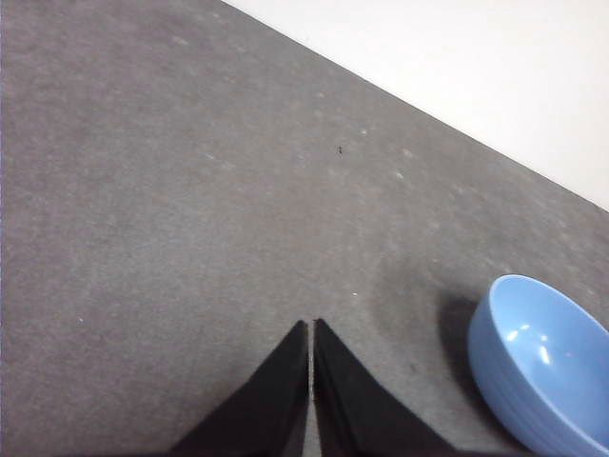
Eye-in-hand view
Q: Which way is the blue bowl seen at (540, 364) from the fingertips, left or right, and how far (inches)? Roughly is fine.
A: right: 7
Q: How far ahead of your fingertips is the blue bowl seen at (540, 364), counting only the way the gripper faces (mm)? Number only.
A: 169
